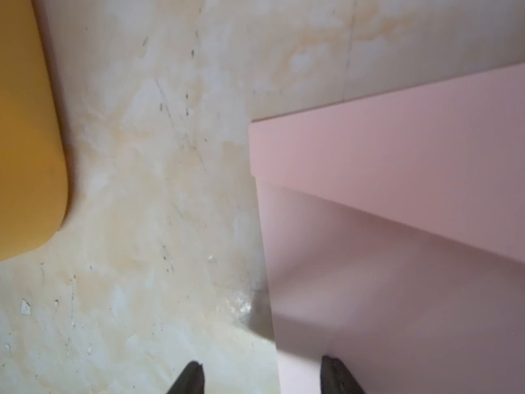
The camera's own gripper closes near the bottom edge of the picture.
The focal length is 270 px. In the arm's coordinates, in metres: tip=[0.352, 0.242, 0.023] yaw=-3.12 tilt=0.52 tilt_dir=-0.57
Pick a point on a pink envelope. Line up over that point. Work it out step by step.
Pink envelope: pixel (472, 238)
Where the gripper would land: (278, 353)
Gap right in the image ≈ 0.056 m
Gap up in the image ≈ 0.050 m
Image right, in the arm's axes = (cos(yaw), sin(yaw)) = (cos(-3.12), sin(-3.12)) = (-1.000, -0.022)
Image up, in the arm's axes = (-sin(yaw), cos(yaw)) = (0.022, -1.000)
Move = gap right * image right + gap up * image up = 0.056 * (-1.000, -0.022) + 0.050 * (0.022, -1.000) = (-0.055, -0.051) m
New position = tip + move = (0.352, 0.242) + (-0.055, -0.051) = (0.297, 0.191) m
Distance to move = sqrt((-0.055)^2 + (-0.051)^2) = 0.075 m
Already lined up (within 0.02 m)? 0.075 >= 0.02, so no
